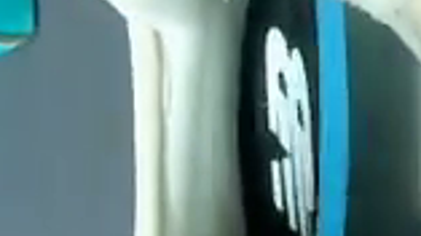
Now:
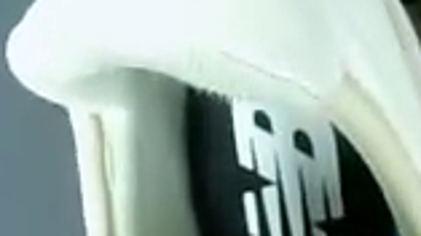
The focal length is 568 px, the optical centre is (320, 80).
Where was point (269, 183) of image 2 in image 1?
moved
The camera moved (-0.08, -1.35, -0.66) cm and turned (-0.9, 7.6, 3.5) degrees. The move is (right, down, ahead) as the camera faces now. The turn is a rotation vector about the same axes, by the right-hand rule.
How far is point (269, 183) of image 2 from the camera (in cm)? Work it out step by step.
In image 1: it moved, so can't triangulate
Estimated depth: about 14.9 cm
